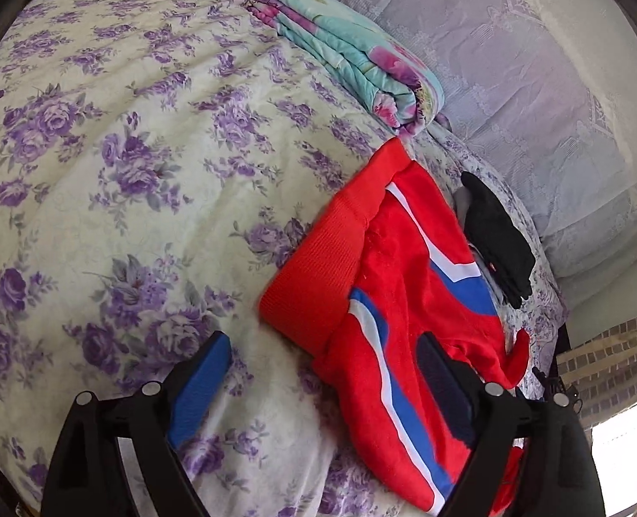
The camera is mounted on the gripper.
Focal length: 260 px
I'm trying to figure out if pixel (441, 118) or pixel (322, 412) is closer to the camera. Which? pixel (322, 412)
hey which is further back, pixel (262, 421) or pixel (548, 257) pixel (548, 257)
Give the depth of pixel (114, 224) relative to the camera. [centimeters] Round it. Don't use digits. nine centimetres
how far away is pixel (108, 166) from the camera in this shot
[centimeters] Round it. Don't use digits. nine centimetres
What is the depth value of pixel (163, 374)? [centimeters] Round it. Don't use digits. eight centimetres
